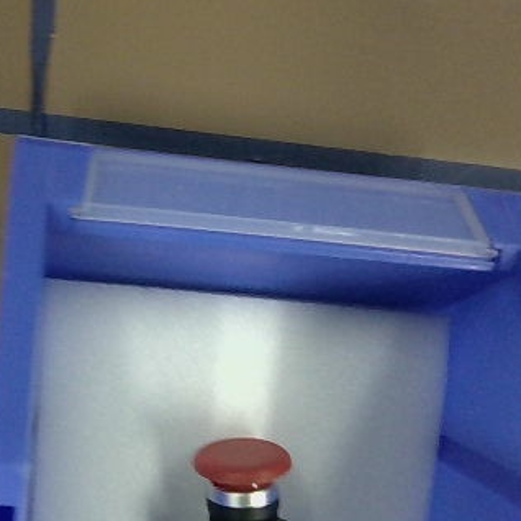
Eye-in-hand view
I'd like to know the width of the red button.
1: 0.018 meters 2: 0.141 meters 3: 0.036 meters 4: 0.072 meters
3
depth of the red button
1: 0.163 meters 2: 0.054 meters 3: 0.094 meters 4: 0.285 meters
4
